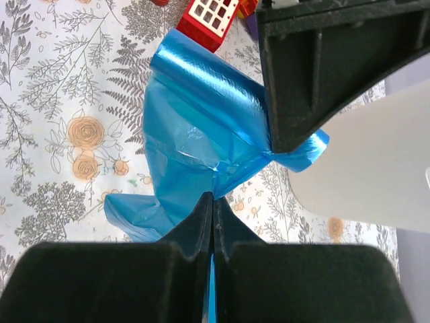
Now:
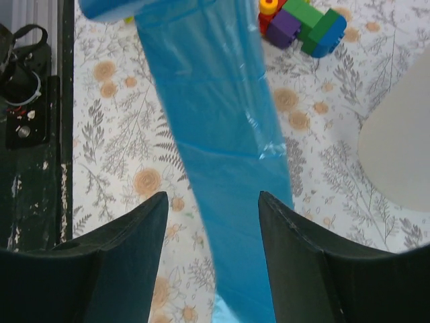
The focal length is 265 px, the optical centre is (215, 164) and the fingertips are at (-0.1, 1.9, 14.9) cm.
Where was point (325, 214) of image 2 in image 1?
[254, 204]
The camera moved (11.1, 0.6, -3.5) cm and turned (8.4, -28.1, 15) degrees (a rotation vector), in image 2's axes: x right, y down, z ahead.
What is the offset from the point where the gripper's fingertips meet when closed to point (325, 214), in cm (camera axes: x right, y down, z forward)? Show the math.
In image 1: (254, 204)
Lens distortion: small
Corrected for the turn = (254, 204) rotated by (-8.4, 28.1, -15) degrees = (433, 225)
Parallax in x = 433 - 325 = 108 px
Pixels from centre = 433 - 215 = 218 px
Depth = (focal length × move right - pixels from centre × move ahead) / parallax = (265 × 11.1 - 218 × (-3.5)) / 108 = (2941.5 - (-763)) / 108 = 3704.5 / 108 = 34.3 cm
Right of the camera ≈ 14.4 cm
Down from the camera ≈ 6.5 cm
Offset = (right, down, depth) - fingertips = (14.4, 6.5, 34.3) - (-0.1, 1.9, 14.9) = (14.5, 4.6, 19.4) cm
Between the fingers? no
